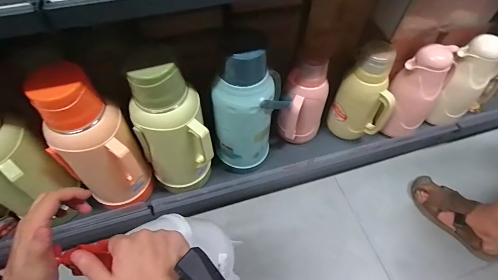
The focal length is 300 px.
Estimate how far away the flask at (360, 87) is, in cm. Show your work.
Edges: (391, 44), (344, 139)
True size: about 28.8 cm
Apparent size = sqrt((391 - 344)^2 + (139 - 44)^2) = 106 px
Depth = focal length * true size / apparent size = 300 * 28.8 / 106 = 81.5 cm
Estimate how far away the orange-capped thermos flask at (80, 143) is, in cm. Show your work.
Edges: (31, 73), (148, 198)
True size: about 35.8 cm
Apparent size = sqrt((148 - 31)^2 + (198 - 73)^2) = 171 px
Depth = focal length * true size / apparent size = 300 * 35.8 / 171 = 62.8 cm
